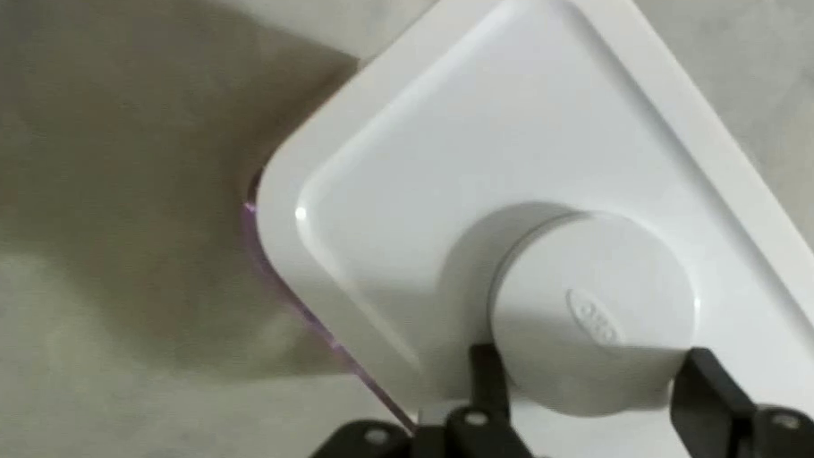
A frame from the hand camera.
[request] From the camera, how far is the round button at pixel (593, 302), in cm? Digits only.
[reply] 15.6
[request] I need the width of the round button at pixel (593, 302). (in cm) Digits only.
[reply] 4.9
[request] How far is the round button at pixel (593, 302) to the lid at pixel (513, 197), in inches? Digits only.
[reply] 1.3
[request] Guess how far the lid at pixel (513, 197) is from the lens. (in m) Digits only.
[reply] 0.159
